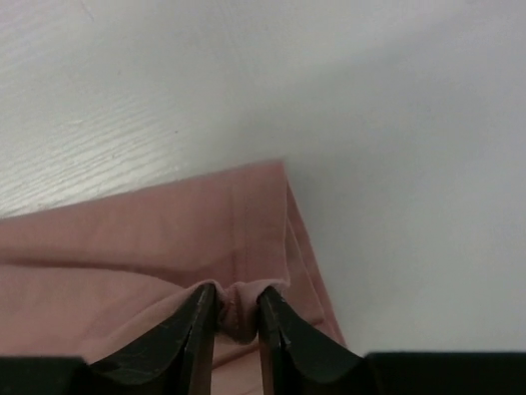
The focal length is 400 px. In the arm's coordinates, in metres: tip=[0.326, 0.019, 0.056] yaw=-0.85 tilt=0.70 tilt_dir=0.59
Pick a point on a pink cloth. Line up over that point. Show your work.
Pink cloth: pixel (74, 280)
Spot straight below the gripper: (234, 291)
Gap right in the image ~ -0.075 m
Gap up in the image ~ -0.007 m (measured parallel to the ground, though from here the point appears above the landing spot)
Image right, in the arm's axes = (cos(yaw), sin(yaw)) = (cos(-0.85), sin(-0.85)) = (0.660, -0.751)
Image up, in the arm's axes = (-sin(yaw), cos(yaw)) = (0.751, 0.660)
Move = gap right * image right + gap up * image up = -0.075 * (0.660, -0.751) + (-0.007) * (0.751, 0.660) = (-0.055, 0.052) m
Target = tip + move = (0.326, 0.019) + (-0.055, 0.052) = (0.271, 0.071) m
Length of the move = sqrt((-0.055)**2 + 0.052**2) = 0.076 m
Lined up to begin with (within 0.02 m)? 0.076 >= 0.02, so no
